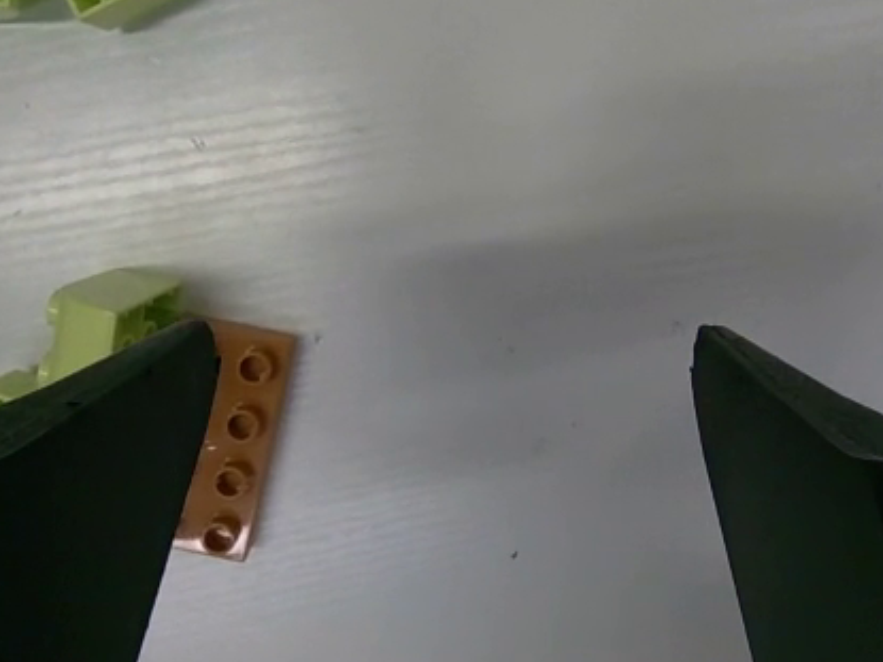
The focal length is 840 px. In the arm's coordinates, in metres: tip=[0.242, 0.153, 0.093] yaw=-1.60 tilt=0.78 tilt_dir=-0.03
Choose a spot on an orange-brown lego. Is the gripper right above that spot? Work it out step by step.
Orange-brown lego: pixel (258, 356)
Where the gripper would land: (462, 282)
Gap right in the picture: about -0.053 m
Gap up in the picture: about -0.018 m
Picture right, in the arm's axes = (cos(yaw), sin(yaw)) = (cos(-1.60), sin(-1.60)) = (-0.029, -1.000)
Picture up, in the arm's axes = (-sin(yaw), cos(yaw)) = (1.000, -0.029)
Move = gap right * picture right + gap up * picture up = -0.053 * (-0.029, -1.000) + (-0.018) * (1.000, -0.029) = (-0.016, 0.054) m
Goal = tip + move = (0.242, 0.153) + (-0.016, 0.054) = (0.226, 0.207) m
Distance to move = sqrt((-0.016)^2 + 0.054^2) = 0.056 m
Lined up (within 0.02 m)? 0.056 >= 0.02, so no
